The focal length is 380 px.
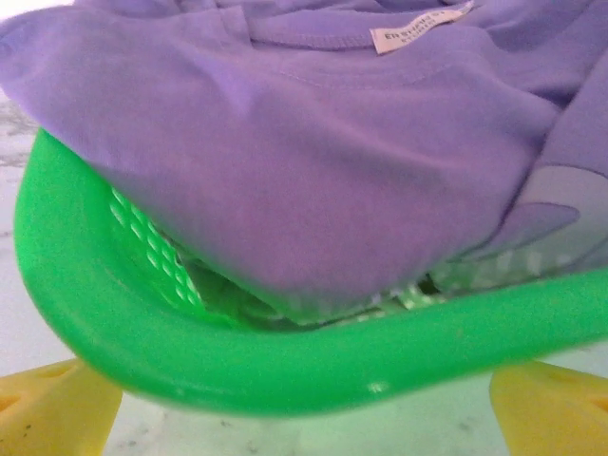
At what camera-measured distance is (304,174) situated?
0.370ft

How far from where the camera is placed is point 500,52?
13.7 centimetres

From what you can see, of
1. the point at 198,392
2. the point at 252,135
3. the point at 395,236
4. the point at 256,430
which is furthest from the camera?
the point at 256,430

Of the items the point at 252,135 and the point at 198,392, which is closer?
the point at 198,392

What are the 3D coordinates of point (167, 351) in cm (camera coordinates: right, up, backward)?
(-2.6, -2.3, -7.1)

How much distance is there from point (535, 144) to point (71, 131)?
0.134 m

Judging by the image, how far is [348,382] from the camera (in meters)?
0.071

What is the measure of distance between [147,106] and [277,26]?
0.089 meters

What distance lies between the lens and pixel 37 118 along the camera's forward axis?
106 mm

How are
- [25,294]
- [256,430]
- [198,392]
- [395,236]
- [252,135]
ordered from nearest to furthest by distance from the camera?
[198,392] < [395,236] < [252,135] < [256,430] < [25,294]

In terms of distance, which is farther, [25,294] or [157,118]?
[25,294]

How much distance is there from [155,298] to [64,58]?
3.74 inches

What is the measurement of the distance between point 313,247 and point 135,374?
5.3cm

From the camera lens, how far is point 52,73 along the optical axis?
0.116 meters

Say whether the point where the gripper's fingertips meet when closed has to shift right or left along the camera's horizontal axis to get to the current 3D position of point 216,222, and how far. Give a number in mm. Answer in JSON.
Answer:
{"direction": "left", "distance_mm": 25}

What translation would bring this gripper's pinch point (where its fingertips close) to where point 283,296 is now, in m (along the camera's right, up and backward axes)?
(-0.006, 0.018, -0.010)

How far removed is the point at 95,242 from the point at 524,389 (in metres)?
0.102

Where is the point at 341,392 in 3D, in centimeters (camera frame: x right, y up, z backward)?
(0.7, -3.1, -7.0)

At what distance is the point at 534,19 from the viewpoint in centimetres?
14.5

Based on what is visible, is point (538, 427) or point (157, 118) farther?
point (157, 118)

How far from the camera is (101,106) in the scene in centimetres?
11.2

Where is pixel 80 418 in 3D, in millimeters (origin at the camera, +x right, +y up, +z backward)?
(-48, -40, -79)

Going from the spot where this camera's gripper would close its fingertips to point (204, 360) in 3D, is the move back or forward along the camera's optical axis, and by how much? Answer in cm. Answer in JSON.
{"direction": "back", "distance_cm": 2.3}

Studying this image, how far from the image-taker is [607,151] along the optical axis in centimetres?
10.4

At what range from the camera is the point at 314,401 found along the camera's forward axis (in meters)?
0.069

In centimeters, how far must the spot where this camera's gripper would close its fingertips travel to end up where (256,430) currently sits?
7.2

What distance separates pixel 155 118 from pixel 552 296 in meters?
0.120
